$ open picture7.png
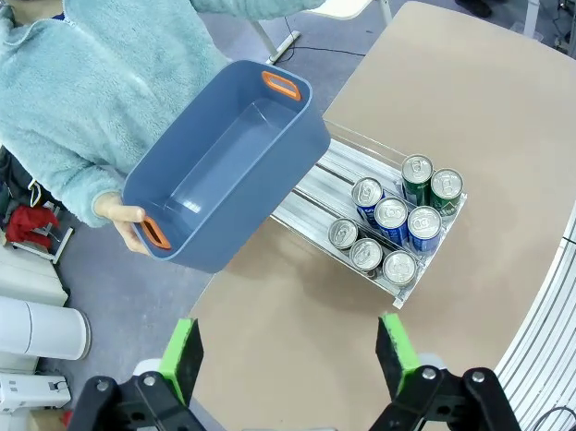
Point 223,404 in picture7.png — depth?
640mm
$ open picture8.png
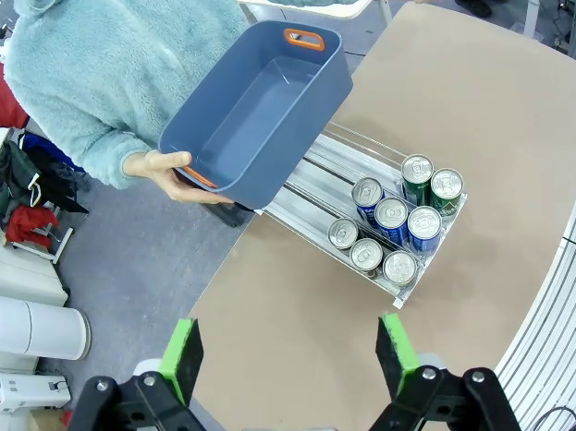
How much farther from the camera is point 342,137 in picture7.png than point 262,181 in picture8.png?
274mm
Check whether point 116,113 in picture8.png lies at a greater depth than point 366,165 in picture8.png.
no
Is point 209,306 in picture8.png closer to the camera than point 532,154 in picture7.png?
no
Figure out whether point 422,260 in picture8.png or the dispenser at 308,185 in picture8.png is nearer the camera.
point 422,260 in picture8.png
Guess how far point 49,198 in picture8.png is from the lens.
2048mm
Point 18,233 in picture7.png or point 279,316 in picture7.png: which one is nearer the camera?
point 279,316 in picture7.png
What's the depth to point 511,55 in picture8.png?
616mm
